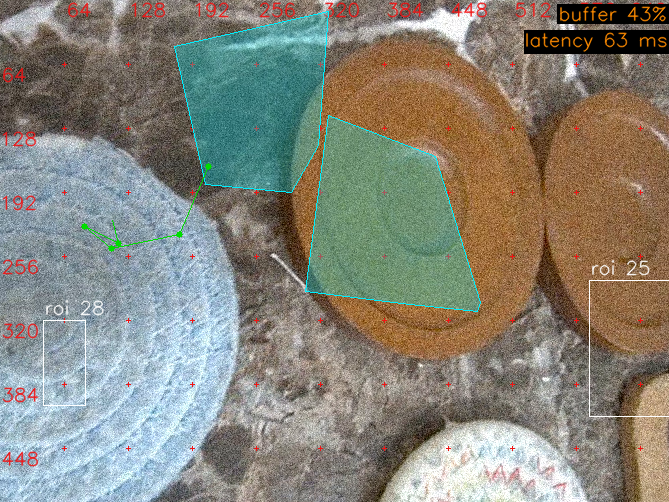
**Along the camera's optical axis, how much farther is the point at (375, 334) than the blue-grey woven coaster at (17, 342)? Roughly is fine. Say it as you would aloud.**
Four centimetres

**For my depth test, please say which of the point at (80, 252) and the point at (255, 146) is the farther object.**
The point at (255, 146)

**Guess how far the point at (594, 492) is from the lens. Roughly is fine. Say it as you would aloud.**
Twenty-three centimetres

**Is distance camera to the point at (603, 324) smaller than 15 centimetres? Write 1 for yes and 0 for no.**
0

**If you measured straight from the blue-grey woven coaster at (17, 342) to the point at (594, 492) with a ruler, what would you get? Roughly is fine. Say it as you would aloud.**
Twenty-three centimetres

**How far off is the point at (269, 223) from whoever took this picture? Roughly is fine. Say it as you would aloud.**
Eighteen centimetres

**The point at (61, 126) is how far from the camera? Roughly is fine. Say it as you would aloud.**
Fifteen centimetres

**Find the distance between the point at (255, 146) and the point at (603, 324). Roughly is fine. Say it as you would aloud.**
Sixteen centimetres

